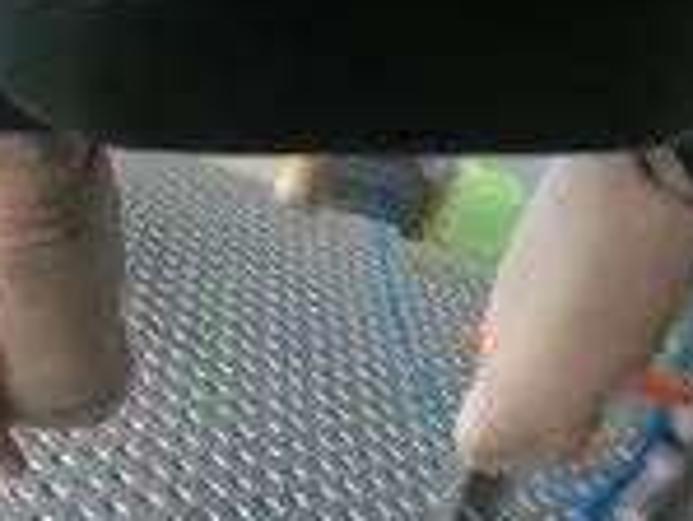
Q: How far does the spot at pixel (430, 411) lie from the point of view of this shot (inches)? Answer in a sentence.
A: The camera sees the spot at pixel (430, 411) at a depth of 23.5 inches.
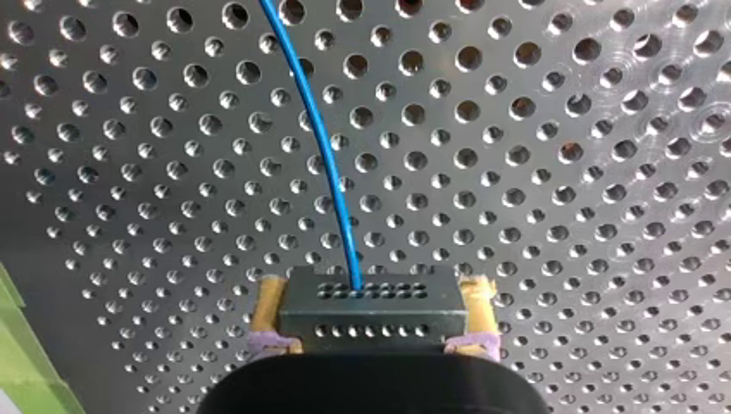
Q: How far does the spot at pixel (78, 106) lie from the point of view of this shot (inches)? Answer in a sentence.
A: The camera sees the spot at pixel (78, 106) at a depth of 8.1 inches.
